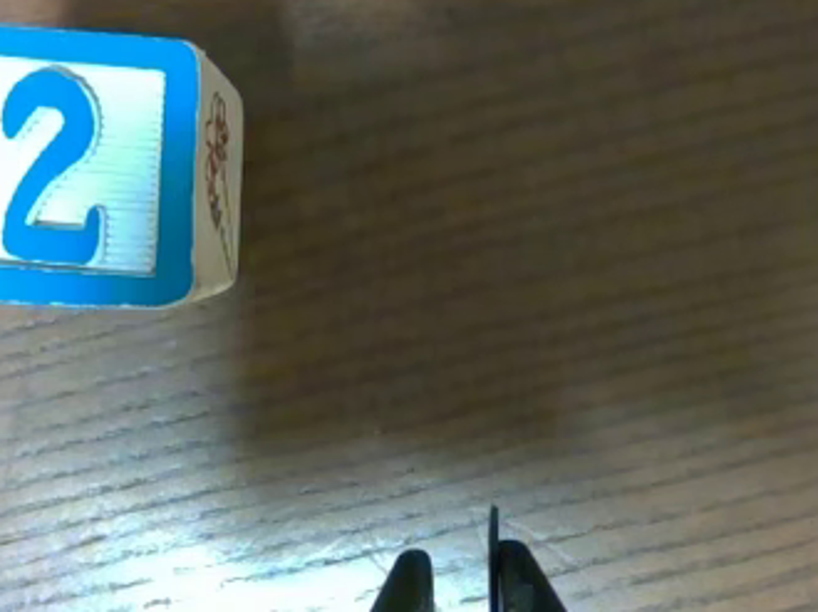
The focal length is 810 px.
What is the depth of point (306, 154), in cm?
11.9
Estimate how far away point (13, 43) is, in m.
0.086
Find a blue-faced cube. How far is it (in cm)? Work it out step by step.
Pixel: (83, 122)
Edges: (73, 306), (85, 33)
Span in the image = √((85 − 73)² + (306 − 33)²) = 273 px
True span ≈ 3.0 cm
Depth = focal length × true span ÷ span in the image = 810 × 3.0 ÷ 273 = 8.9 cm
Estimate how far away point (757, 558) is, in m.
0.130
